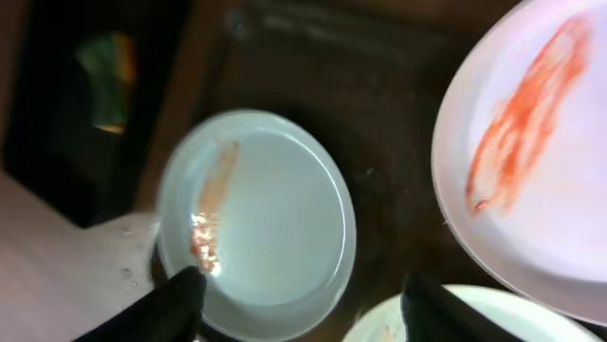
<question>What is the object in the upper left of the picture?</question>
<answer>It is a black container with something green and orange inside.</answer>
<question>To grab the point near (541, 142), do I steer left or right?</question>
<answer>Right, no doubt.</answer>
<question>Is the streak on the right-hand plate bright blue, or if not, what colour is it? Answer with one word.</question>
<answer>Orange</answer>
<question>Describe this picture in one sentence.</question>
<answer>Pale plates, two of them with clear reddish or orange smears, sit on a dark brown surface near a black container, seen from above.</answer>
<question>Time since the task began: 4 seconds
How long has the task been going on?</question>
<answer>The task has been going on for 4 seconds.</answer>
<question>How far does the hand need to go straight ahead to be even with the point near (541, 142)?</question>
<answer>Estimated 11.1 cm.</answer>
